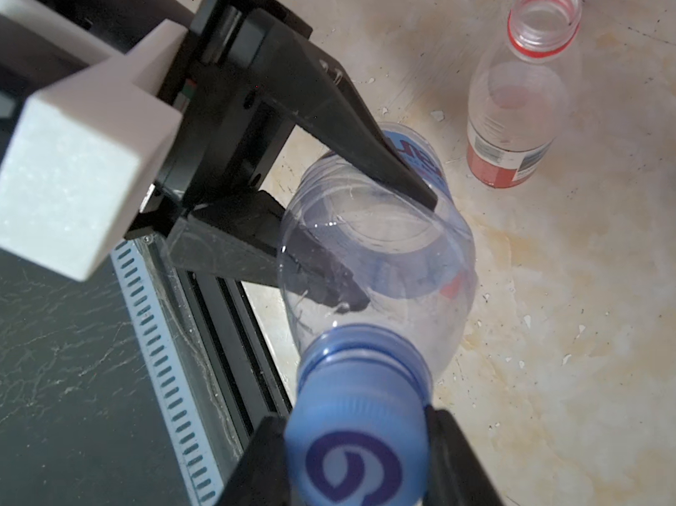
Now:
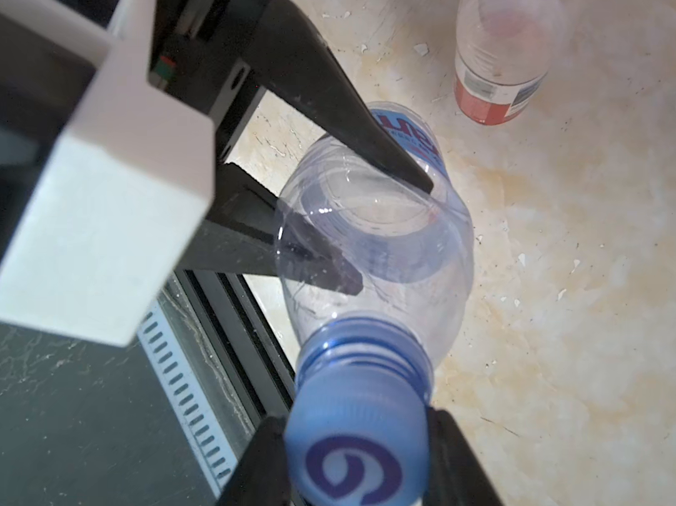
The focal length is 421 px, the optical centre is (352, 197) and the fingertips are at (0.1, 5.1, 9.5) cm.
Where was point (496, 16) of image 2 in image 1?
[503, 91]
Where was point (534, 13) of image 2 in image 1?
[539, 90]
